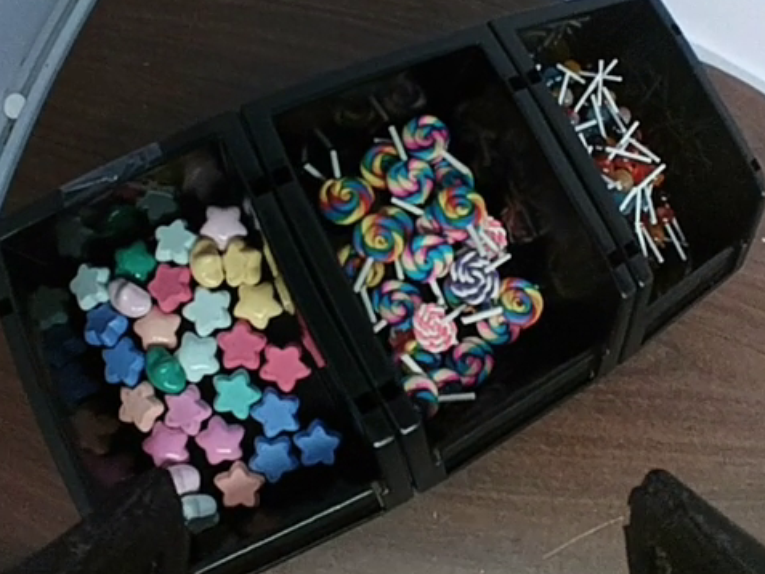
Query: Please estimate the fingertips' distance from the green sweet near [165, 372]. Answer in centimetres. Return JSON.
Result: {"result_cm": 17.2}
